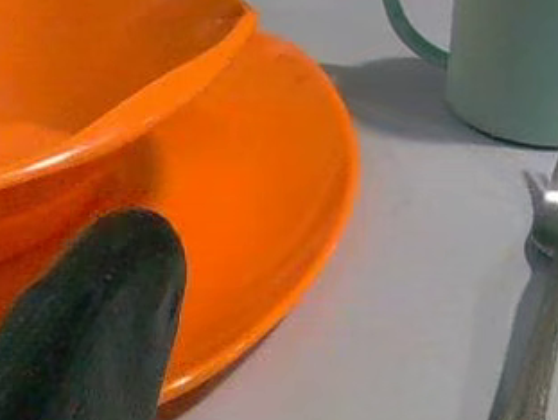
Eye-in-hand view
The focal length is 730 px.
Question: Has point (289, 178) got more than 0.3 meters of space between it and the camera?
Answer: No.

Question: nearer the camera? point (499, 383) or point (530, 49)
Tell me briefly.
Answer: Point (499, 383) is closer.

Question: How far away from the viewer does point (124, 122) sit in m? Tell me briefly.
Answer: 0.162 meters.

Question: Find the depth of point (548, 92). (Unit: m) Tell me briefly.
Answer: 0.251 meters, roughly.

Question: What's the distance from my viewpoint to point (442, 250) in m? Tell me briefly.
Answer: Roughly 0.211 meters.

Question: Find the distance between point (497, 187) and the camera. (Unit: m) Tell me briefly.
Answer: It's about 0.239 meters away.

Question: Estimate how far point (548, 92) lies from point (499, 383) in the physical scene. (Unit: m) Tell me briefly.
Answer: Best guess: 0.126 meters.

